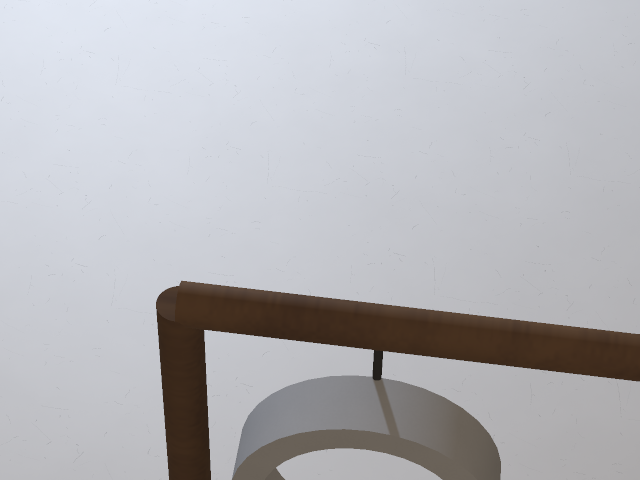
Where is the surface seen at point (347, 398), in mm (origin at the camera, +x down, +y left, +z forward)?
(56, -10, 660)

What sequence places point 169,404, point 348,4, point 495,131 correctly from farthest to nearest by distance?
point 348,4, point 495,131, point 169,404

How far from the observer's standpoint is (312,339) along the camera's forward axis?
64.3 cm

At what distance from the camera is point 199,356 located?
665 mm

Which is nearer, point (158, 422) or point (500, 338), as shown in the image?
point (500, 338)

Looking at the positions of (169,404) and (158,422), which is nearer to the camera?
(169,404)

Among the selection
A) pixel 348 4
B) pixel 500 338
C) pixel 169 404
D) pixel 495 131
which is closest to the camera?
pixel 500 338

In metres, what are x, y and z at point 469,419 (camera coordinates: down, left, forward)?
(0.064, -0.053, 0.672)

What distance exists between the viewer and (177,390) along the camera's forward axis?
674 millimetres

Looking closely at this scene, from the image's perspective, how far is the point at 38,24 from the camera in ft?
4.772

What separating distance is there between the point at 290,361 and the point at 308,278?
7.4 centimetres

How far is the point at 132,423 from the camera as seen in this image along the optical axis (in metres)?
1.197

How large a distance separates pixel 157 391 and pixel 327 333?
0.588 metres

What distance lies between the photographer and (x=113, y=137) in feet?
4.500

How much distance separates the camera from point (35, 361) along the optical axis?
1230 millimetres

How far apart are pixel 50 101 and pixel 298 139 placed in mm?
188

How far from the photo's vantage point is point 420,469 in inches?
46.30

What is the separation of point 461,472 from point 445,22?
84.4cm

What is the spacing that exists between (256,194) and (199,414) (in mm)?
654

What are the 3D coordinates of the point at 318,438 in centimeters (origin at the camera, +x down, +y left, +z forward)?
(6.9, 0.1, 65.7)

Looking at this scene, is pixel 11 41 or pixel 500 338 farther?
pixel 11 41

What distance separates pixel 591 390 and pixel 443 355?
23.59 inches

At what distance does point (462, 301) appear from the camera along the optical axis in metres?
1.270
